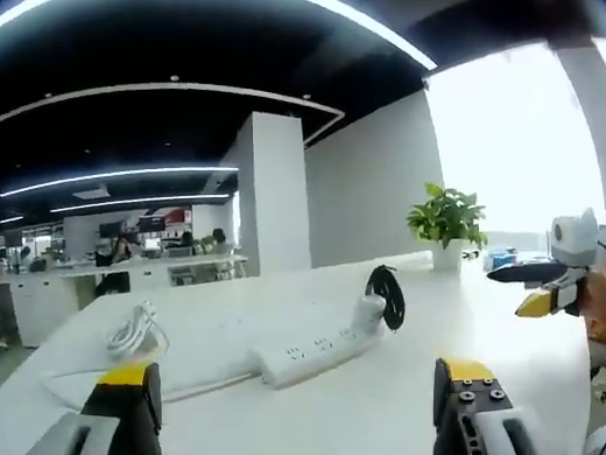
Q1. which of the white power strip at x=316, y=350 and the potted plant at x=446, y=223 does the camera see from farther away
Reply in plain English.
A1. Checking the white power strip at x=316, y=350 against the potted plant at x=446, y=223, the farther from the camera turns out to be the potted plant.

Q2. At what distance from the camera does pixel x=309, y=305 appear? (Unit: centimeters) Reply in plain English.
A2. From where the picture was taken, pixel x=309, y=305 is about 58.3 cm away.

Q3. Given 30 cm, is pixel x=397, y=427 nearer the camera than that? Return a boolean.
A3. true

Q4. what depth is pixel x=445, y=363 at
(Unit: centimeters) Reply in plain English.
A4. The distance between the lens and pixel x=445, y=363 is 9.0 cm.

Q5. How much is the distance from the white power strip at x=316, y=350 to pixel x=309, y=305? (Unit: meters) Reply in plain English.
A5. Measured point to point, the white power strip at x=316, y=350 and pixel x=309, y=305 are 0.292 m apart.

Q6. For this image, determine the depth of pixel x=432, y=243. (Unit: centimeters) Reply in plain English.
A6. The z-distance from the camera to pixel x=432, y=243 is 91.2 cm.

